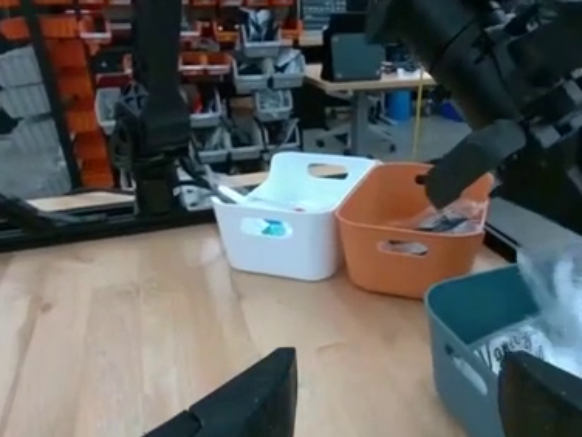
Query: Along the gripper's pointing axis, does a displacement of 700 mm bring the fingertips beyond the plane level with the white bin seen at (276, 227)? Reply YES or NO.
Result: YES
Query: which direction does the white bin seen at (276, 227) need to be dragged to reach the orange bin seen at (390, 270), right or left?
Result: Right
